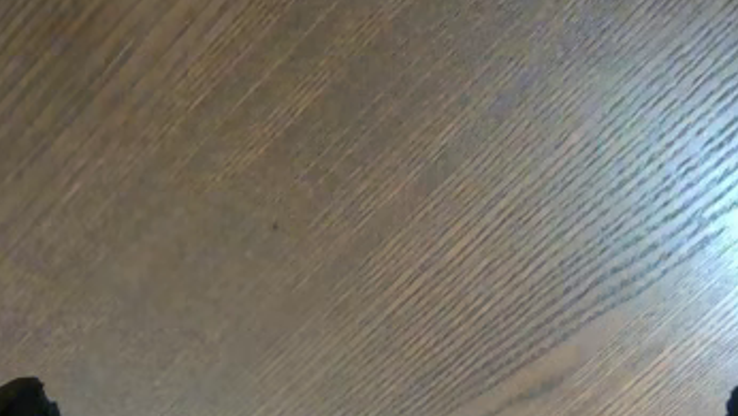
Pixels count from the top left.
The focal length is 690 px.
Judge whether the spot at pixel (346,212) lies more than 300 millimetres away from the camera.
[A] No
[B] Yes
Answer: [A]
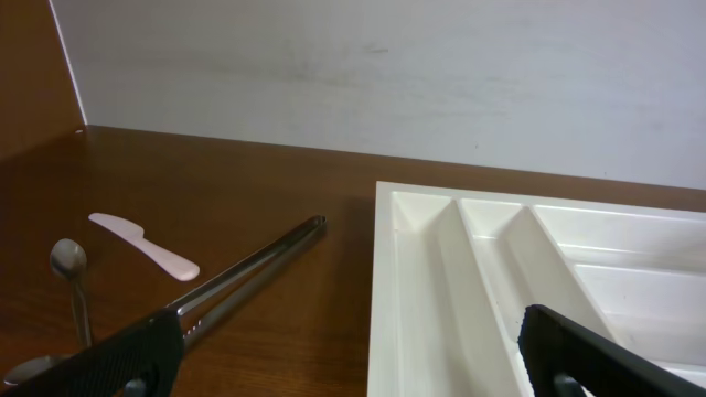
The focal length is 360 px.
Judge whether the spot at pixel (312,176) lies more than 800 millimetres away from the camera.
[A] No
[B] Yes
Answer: [A]
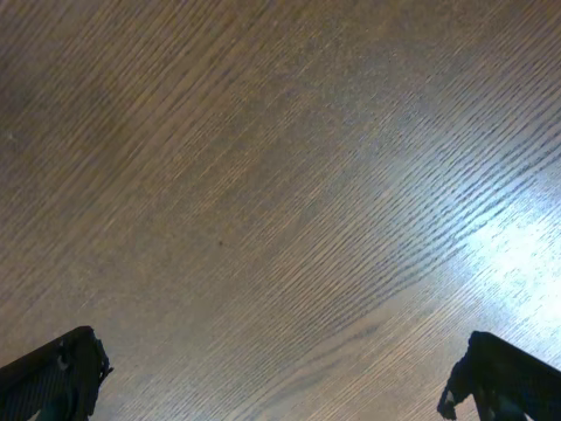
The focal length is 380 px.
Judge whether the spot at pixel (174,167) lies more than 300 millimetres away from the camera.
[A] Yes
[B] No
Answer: [B]
